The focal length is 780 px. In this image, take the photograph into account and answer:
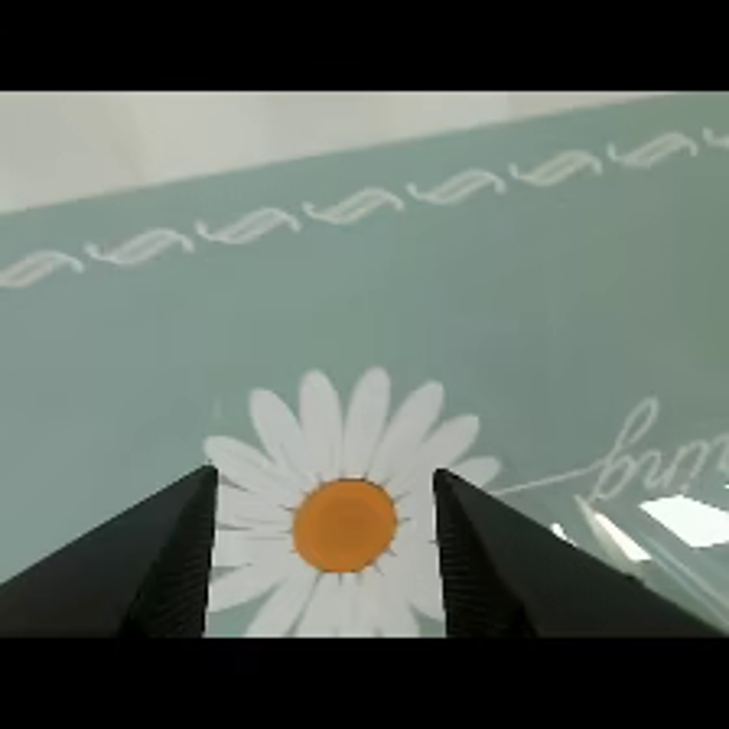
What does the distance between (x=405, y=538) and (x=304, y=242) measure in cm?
11.5

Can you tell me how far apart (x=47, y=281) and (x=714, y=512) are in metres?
0.264

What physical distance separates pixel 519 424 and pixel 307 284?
9.4 centimetres

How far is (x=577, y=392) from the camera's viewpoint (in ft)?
0.942

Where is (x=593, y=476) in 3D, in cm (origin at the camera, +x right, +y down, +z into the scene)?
(9.7, 3.8, 29.8)

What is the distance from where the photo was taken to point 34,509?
263mm

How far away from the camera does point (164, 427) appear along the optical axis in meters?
0.264

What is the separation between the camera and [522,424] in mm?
287

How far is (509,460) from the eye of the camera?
29.0 centimetres

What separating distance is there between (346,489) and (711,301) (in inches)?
5.92

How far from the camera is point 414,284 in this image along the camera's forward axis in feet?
0.872

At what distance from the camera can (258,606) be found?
0.287 m

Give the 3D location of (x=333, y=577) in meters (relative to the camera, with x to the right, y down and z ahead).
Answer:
(-0.002, 0.074, 0.289)

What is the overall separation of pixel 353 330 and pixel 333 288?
0.016 meters

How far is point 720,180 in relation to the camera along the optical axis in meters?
0.275

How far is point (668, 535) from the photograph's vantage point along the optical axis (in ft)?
1.019

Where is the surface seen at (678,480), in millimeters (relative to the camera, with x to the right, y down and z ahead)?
(132, 40, 305)

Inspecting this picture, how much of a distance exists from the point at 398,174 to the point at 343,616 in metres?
0.163
